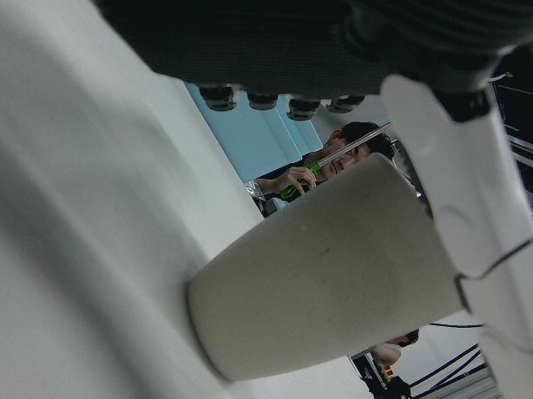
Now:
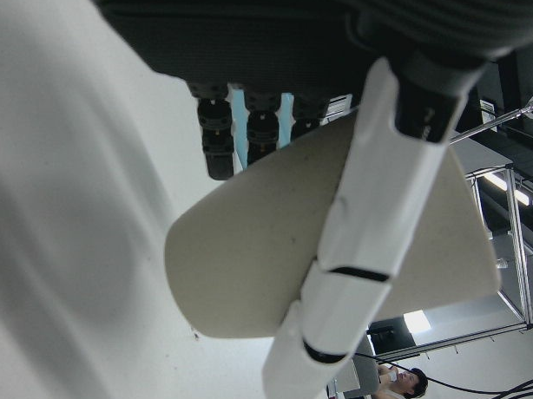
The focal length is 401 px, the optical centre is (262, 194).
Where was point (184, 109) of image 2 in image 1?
[178, 120]
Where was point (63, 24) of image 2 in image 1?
[75, 60]
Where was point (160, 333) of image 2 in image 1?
hidden
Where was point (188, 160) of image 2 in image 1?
[198, 171]
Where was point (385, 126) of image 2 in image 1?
moved
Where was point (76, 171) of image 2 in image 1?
[136, 208]
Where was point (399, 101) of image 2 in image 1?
on the gripper
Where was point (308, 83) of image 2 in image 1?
on the gripper
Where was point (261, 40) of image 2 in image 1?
on the gripper
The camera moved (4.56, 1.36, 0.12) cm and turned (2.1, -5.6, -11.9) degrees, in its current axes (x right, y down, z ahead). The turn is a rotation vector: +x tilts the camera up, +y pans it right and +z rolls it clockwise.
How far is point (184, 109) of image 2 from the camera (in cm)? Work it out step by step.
Match in image 1: (178, 120)
Lens distortion: small
Corrected for the turn = (178, 120) rotated by (-2.1, 5.6, 11.9) degrees = (233, 125)
Disparity in x = 233 - 184 = 49 px
Pixels from centre = 233 - 262 = -29 px
Depth = (focal length · move right - pixels from centre · move ahead) / disparity = (401 · 4.56 - (-29) · 0.12) / 49 = (1828.56 - (-3.48)) / 49 = 1832.04 / 49 = 37.4 cm
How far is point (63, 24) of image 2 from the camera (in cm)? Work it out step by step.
Match in image 1: (75, 60)
Lens distortion: small
Corrected for the turn = (75, 60) rotated by (-2.1, 5.6, 11.9) degrees = (151, 51)
Disparity in x = 151 - 63 = 88 px
Pixels from centre = 151 - 262 = -111 px
Depth = (focal length · move right - pixels from centre · move ahead) / disparity = (401 · 4.56 - (-111) · 0.12) / 88 = (1828.56 - (-13.32)) / 88 = 1841.88 / 88 = 20.9 cm
